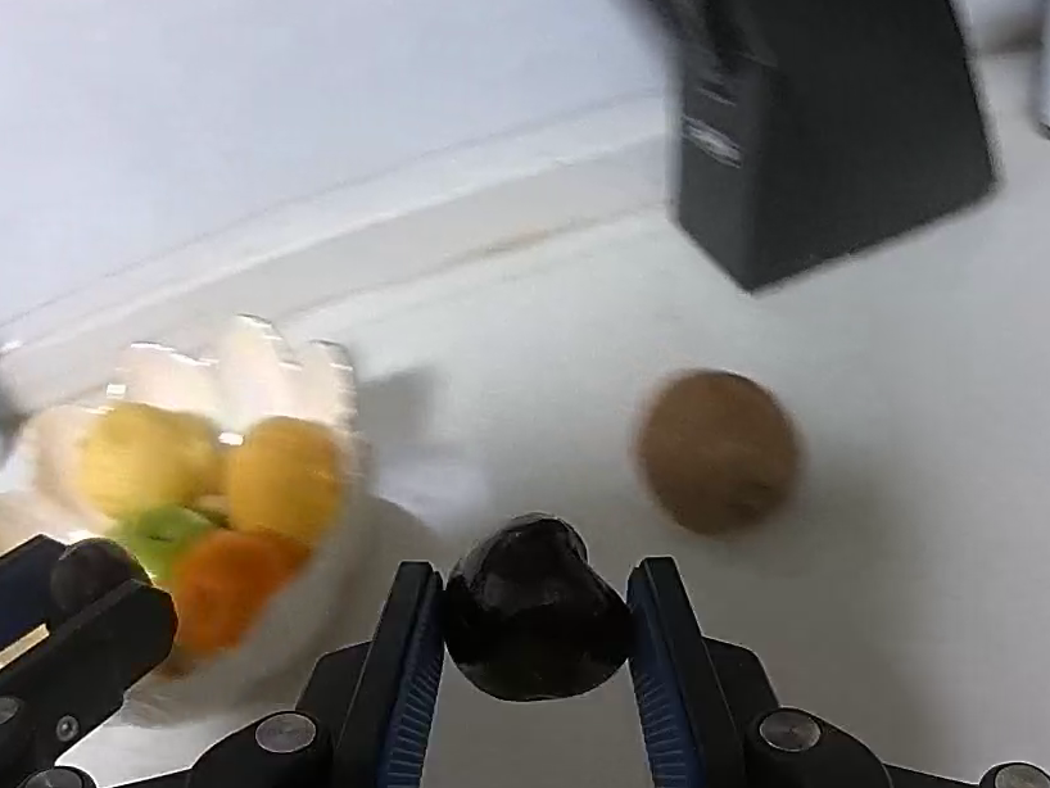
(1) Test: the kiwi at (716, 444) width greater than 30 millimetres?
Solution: yep
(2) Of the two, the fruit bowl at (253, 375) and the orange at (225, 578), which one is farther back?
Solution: fruit bowl
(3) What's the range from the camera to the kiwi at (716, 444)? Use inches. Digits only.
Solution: 10.0
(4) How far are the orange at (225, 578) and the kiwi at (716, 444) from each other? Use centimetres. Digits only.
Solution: 16.8
